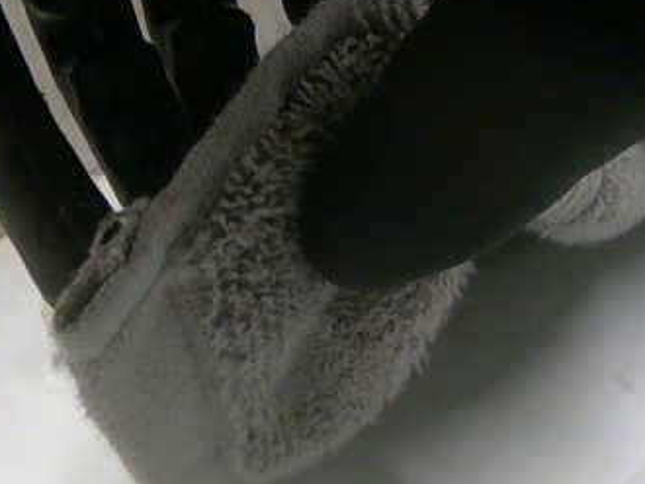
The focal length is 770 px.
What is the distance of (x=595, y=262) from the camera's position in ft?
0.841

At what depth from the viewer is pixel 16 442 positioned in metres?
0.333

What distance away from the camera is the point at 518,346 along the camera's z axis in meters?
0.238

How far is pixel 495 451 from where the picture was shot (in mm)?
207

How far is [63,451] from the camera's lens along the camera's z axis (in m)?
0.310

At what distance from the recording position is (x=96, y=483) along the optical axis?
0.282 meters

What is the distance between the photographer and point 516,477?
196 millimetres
